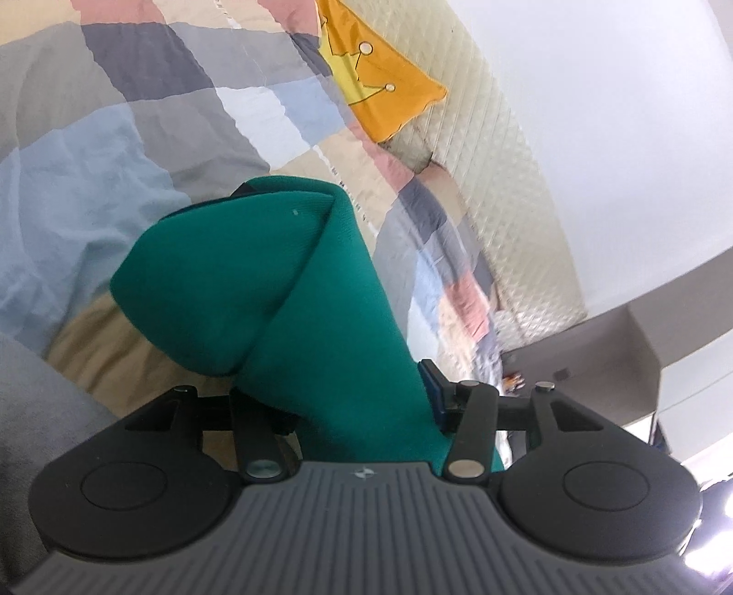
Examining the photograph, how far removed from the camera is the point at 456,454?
0.07 metres

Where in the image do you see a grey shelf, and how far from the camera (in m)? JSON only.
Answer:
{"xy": [642, 339], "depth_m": 1.216}

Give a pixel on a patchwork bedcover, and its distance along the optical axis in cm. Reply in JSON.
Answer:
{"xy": [92, 174], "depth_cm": 20.9}

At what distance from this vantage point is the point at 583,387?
5.092 feet

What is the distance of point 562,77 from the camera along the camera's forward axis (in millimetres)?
1005

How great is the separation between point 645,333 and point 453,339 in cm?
101.7

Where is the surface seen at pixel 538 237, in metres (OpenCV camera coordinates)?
(0.711, -0.210, 1.294)

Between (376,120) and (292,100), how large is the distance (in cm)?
42.4

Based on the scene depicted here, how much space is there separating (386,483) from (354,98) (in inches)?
41.52

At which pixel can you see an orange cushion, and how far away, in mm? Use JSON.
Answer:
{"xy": [385, 87], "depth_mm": 970}

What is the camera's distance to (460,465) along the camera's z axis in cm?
6.2

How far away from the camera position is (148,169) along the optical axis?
0.27m

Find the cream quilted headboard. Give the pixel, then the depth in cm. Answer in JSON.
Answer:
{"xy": [495, 151], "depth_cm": 116.3}

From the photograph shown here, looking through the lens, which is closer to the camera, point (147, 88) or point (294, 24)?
point (147, 88)

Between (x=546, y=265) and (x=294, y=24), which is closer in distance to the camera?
(x=294, y=24)

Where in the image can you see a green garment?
[257,275]

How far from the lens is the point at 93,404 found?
16.1 centimetres

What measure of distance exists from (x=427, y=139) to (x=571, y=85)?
2.195 feet

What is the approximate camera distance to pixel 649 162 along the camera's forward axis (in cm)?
106.9

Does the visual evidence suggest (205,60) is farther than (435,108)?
No

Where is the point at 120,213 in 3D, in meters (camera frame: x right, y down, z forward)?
(-0.209, -0.063, 0.230)

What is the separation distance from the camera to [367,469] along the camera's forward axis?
61 mm
